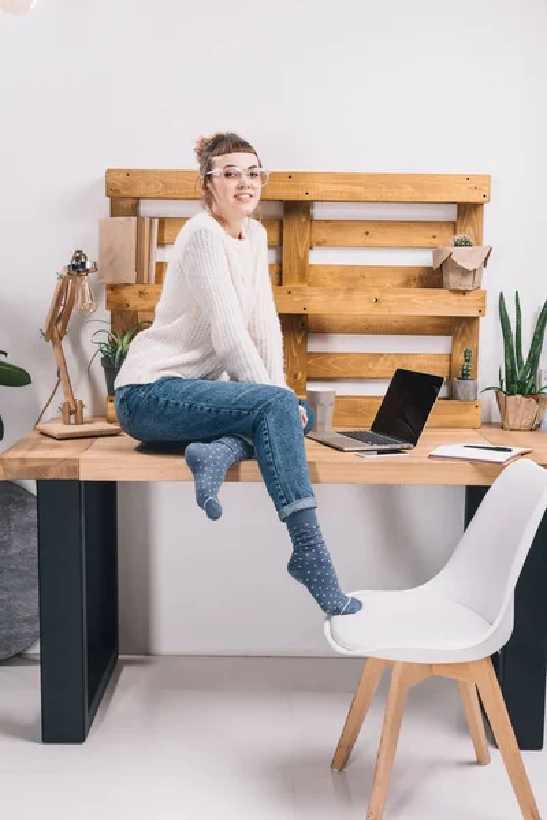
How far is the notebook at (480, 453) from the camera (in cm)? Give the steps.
Edges: (428, 456), (531, 449)
Actual span parallel to the image plane ≈ 28.9 cm
Span in pixels = √((531 − 428)² + (456 − 449)²) = 103 px
Focal length ≈ 930 px
Depth = focal length × actual span / span in pixels = 930 × 28.9 / 103 = 260.9 cm
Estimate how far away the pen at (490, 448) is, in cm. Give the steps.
Edges: (463, 447), (512, 450)
Actual span parallel to the image plane ≈ 14.3 cm
Span in pixels = √((512 − 463)² + (450 − 447)²) = 49 px
Depth = focal length × actual span / span in pixels = 930 × 14.3 / 49 = 271.4 cm
